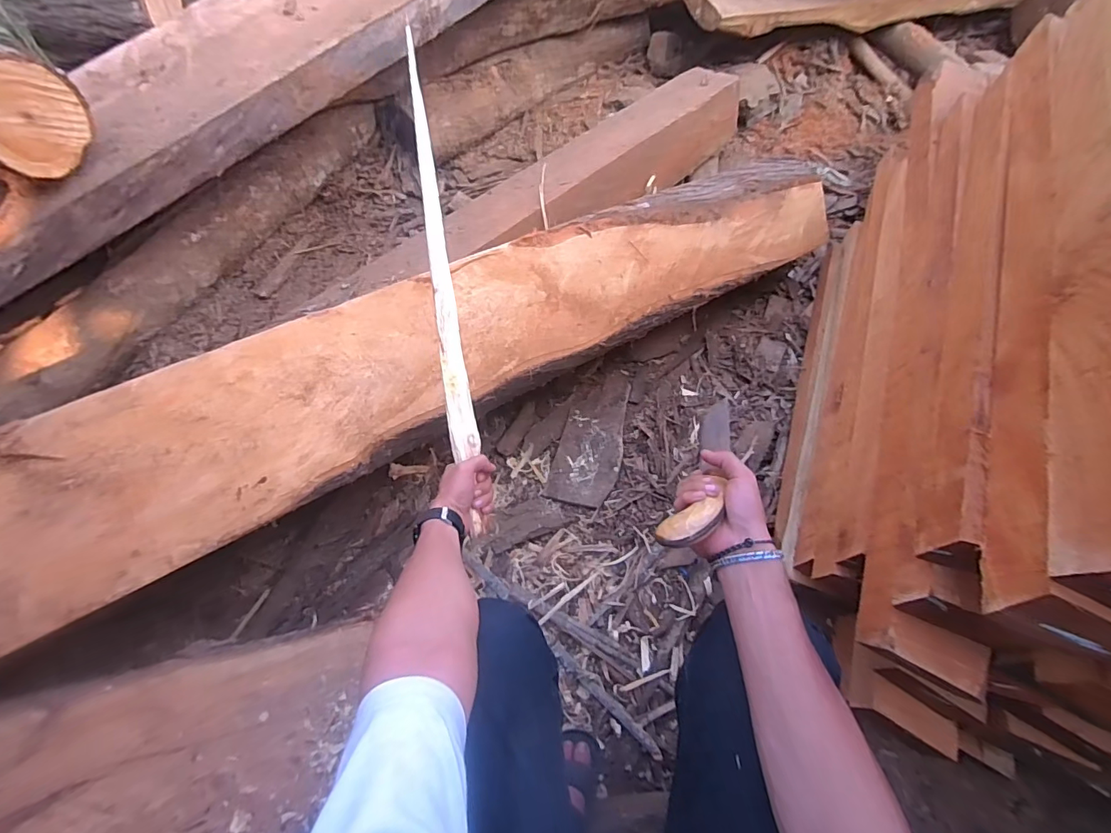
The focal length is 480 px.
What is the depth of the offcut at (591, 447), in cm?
112.7
